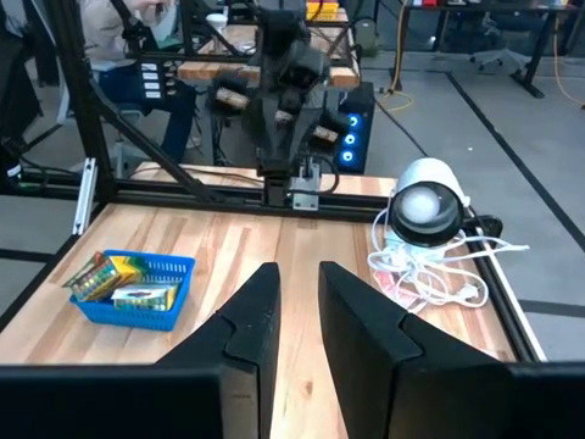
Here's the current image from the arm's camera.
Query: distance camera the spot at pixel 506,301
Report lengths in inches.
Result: 25.3
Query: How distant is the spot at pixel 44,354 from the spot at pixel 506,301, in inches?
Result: 27.3
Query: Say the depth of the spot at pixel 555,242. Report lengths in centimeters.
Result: 229.1
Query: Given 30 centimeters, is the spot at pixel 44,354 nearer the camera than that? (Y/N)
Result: N
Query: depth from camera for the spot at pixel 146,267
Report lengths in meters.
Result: 0.625
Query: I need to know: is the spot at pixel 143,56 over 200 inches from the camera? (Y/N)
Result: N
